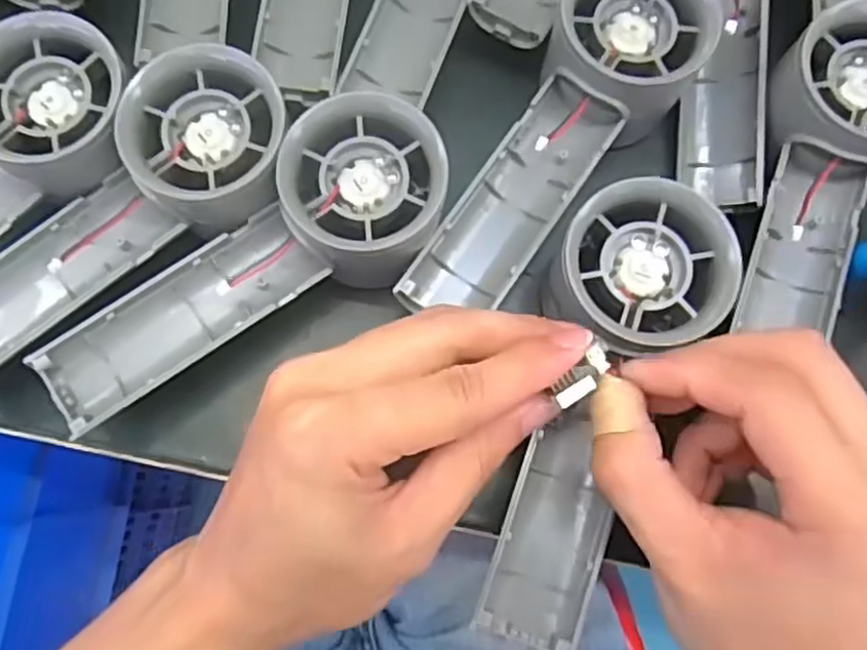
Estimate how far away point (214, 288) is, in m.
0.235
